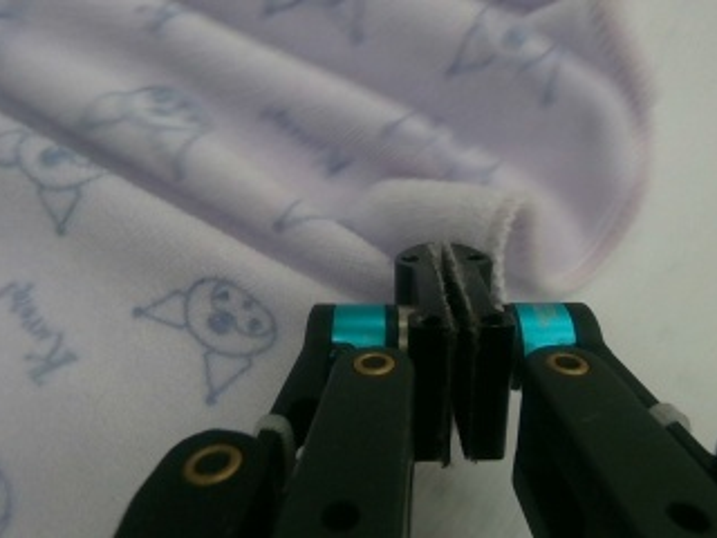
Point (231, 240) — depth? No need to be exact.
approximately 4 inches

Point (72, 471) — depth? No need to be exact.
approximately 4 inches

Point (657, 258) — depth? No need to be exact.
approximately 5 inches

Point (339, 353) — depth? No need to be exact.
approximately 3 inches

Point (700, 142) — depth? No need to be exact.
approximately 6 inches

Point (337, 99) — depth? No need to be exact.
approximately 5 inches

